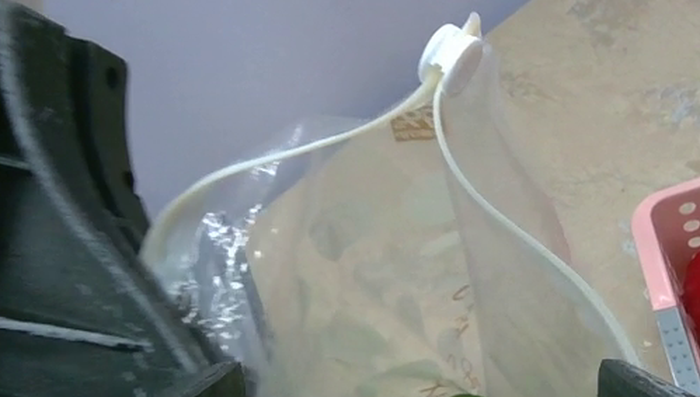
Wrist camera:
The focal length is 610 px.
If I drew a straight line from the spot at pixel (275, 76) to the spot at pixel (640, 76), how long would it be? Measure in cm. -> About 32.1cm
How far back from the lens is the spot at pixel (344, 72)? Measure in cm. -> About 60.1cm
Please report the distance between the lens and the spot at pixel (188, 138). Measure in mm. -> About 592mm
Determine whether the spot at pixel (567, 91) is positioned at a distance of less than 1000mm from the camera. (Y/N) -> Y
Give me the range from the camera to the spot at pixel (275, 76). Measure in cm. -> About 58.3cm
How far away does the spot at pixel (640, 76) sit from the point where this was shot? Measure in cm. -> About 45.6cm
